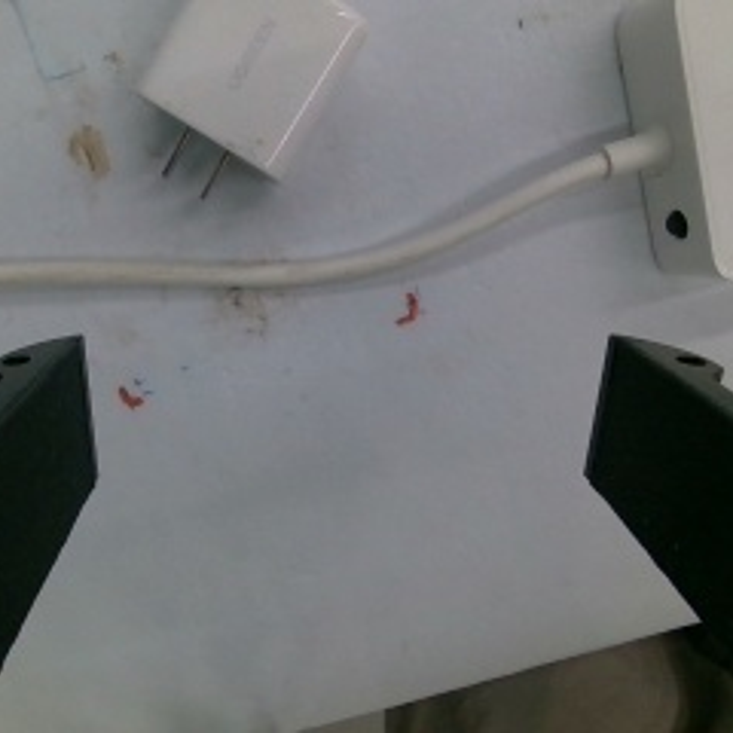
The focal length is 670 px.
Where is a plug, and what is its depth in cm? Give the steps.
Pixel: (255, 56)
Opposite edges: (166, 36), (312, 124)
Apparent size = sqrt((312 - 166)^2 + (124 - 36)^2) = 170 px
Real size: about 4.5 cm
Distance = focal length * real size / apparent size = 670 * 4.5 / 170 = 17.7 cm
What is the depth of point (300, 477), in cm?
22.9
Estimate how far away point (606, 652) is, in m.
0.255
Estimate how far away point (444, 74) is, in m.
0.203
